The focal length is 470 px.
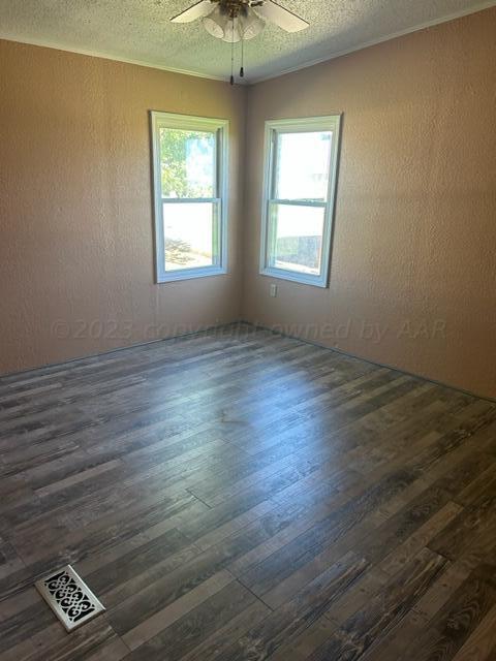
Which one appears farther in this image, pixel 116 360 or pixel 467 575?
pixel 116 360

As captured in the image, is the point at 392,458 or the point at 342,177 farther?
the point at 342,177

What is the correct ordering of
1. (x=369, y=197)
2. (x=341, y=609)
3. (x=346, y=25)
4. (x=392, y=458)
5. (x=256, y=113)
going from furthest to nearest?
(x=256, y=113) > (x=369, y=197) > (x=346, y=25) > (x=392, y=458) > (x=341, y=609)

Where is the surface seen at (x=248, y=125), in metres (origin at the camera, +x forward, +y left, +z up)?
(4.83, -0.01, 2.13)

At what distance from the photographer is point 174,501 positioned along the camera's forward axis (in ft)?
7.59

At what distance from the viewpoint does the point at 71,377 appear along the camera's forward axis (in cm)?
378

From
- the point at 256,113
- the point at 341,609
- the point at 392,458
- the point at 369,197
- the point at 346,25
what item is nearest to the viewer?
the point at 341,609

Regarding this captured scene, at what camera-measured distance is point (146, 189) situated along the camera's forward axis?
425 centimetres

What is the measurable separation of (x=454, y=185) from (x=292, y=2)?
1651 millimetres

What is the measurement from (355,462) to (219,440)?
0.82 m

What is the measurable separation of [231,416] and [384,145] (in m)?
2.48

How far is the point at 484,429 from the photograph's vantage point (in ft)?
10.1

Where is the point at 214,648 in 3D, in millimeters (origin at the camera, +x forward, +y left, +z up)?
(1586, 114, -1082)

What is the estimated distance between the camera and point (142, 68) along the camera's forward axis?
156 inches

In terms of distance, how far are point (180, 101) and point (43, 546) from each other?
3.79m

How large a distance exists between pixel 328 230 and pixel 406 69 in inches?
54.7

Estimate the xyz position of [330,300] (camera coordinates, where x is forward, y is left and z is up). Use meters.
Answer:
(4.45, -0.78, 0.29)

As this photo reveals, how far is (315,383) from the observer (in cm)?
376

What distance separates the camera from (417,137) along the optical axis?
3549mm

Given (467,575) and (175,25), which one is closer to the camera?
(467,575)

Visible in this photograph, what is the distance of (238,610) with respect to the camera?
1725 millimetres

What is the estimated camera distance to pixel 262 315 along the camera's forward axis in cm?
518

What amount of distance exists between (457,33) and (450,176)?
94cm
